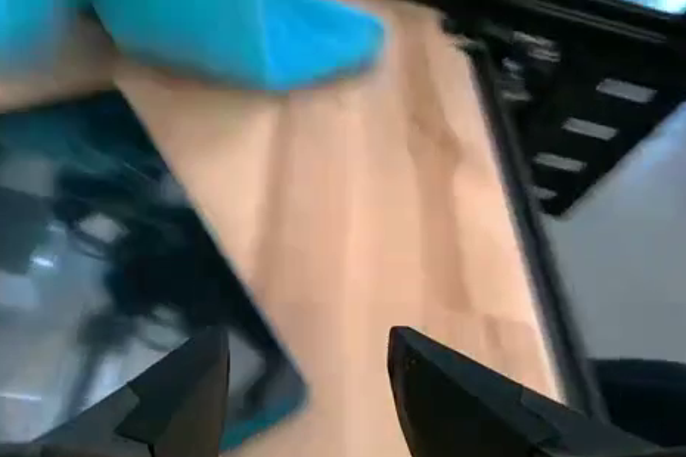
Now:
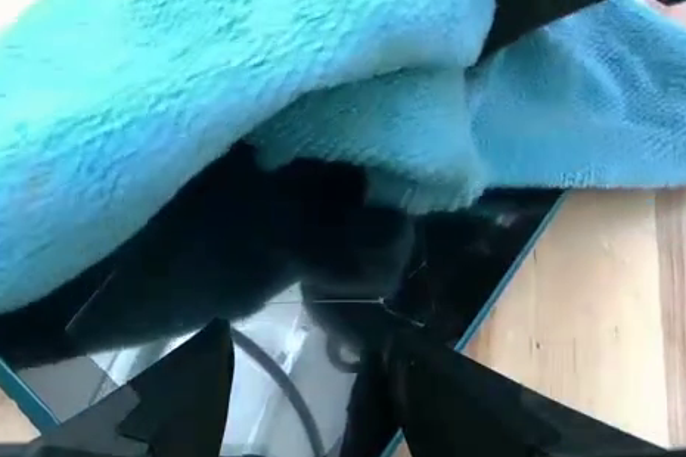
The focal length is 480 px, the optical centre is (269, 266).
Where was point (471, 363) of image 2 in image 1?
on the gripper
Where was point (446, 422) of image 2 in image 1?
on the gripper
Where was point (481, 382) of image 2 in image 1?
on the gripper
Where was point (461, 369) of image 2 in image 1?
on the gripper
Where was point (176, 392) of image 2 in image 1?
on the gripper
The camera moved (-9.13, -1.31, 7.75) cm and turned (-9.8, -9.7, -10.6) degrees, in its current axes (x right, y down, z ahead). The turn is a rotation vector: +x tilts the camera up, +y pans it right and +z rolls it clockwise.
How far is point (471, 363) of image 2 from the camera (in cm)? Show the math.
In image 1: it moves with the camera, so can't triangulate
Depth by eye ≈ 8.5 cm
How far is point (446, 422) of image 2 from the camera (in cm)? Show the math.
In image 1: it moves with the camera, so can't triangulate
Depth by eye ≈ 7.9 cm
